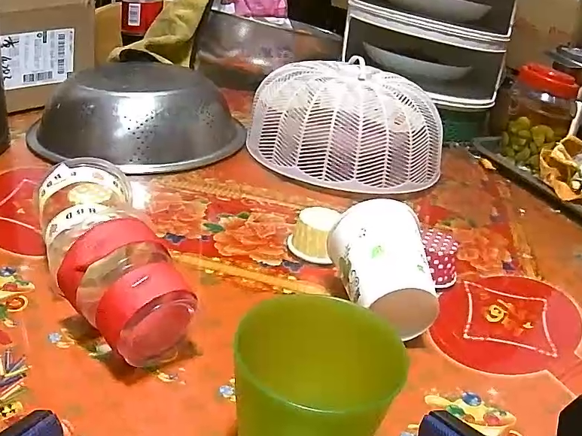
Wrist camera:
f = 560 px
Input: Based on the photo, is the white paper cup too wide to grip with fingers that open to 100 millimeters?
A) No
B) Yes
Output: A
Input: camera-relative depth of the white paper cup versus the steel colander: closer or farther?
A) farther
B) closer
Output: B
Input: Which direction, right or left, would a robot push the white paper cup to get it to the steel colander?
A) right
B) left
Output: B
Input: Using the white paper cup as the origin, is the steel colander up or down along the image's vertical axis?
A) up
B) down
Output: A
